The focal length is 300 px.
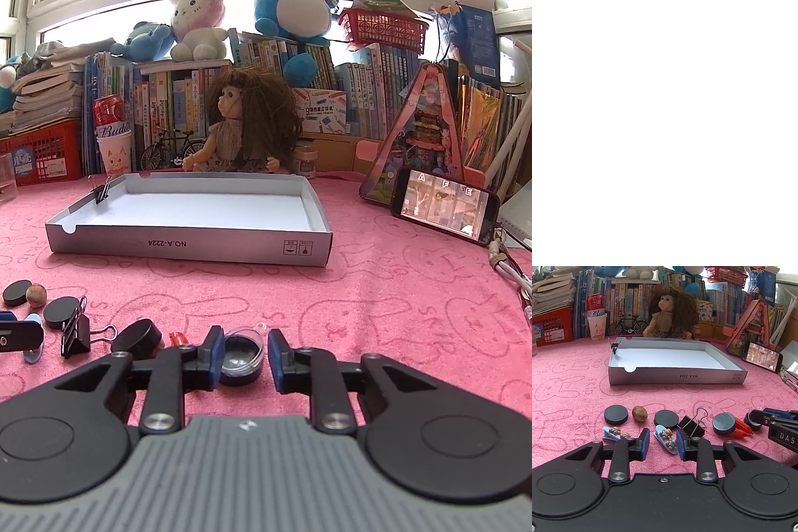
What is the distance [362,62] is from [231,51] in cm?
30.3

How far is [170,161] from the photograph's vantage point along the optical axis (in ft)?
2.07

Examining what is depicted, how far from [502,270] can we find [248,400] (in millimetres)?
330

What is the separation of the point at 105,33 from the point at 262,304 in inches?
37.52

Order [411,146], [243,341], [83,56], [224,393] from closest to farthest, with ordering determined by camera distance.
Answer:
[224,393]
[243,341]
[411,146]
[83,56]

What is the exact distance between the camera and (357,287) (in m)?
0.26

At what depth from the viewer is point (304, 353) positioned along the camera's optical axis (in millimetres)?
92

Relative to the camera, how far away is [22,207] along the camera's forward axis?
43.0cm

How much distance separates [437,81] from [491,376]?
0.40 metres

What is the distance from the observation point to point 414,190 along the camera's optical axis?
40.9cm

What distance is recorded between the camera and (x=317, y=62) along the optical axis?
0.57 m

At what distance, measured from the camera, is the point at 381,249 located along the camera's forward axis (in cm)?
33.0

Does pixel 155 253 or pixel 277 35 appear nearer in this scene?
pixel 155 253

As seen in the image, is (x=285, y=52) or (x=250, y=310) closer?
(x=250, y=310)

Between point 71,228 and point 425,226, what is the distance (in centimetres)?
45.9

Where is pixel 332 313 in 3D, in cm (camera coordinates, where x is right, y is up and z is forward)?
(5.1, -3.6, 23.0)

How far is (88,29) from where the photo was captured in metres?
0.61

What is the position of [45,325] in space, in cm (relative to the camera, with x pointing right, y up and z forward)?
(-17.0, -4.8, 18.9)

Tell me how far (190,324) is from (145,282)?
7.0 centimetres

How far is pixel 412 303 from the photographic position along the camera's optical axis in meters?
0.24

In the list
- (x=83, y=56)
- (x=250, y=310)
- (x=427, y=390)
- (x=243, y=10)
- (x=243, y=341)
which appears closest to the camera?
(x=427, y=390)

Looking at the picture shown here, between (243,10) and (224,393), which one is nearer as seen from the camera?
(224,393)

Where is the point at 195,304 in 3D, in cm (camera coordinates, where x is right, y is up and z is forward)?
(-5.5, -3.0, 23.1)
